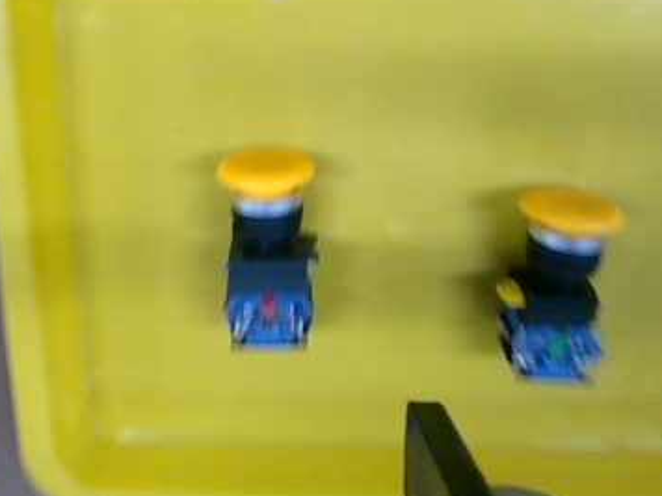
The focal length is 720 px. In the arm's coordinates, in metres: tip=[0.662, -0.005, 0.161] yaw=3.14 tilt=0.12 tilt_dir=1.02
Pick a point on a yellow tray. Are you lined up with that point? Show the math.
Yellow tray: at (456, 54)
Spot straight below the gripper: (238, 235)
Offset right in the picture ≈ 0.089 m
Offset up in the picture ≈ 0.068 m
Picture right, in the arm's axes = (cos(yaw), sin(yaw)) = (cos(3.14), sin(3.14)) = (-1.000, 0.002)
Picture up, in the arm's axes = (-sin(yaw), cos(yaw)) = (-0.002, -1.000)
Move = offset right × picture right + offset up × picture up = 0.089 × (-1.000, 0.002) + 0.068 × (-0.002, -1.000) = (-0.089, -0.068) m
Goal = tip + move = (0.662, -0.005) + (-0.089, -0.068) = (0.573, -0.073) m
Length of the move = √((-0.089)² + (-0.068)²) = 0.112 m
Lined up (within 0.02 m)? 0.112 ≥ 0.02, so no
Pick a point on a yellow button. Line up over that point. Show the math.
Yellow button: at (274, 171)
Spot straight below the gripper: (238, 235)
Offset right in the picture ≈ 0.014 m
Offset up in the picture ≈ 0.025 m
Picture right, in the arm's axes = (cos(yaw), sin(yaw)) = (cos(3.14), sin(3.14)) = (-1.000, 0.002)
Picture up, in the arm's axes = (-sin(yaw), cos(yaw)) = (-0.002, -1.000)
Move = offset right × picture right + offset up × picture up = 0.014 × (-1.000, 0.002) + 0.025 × (-0.002, -1.000) = (-0.014, -0.025) m
Goal = tip + move = (0.662, -0.005) + (-0.014, -0.025) = (0.648, -0.030) m
Length of the move = √((-0.014)² + (-0.025)²) = 0.029 m
Lined up before the move (within 0.02 m)? 0.029 ≥ 0.02, so no
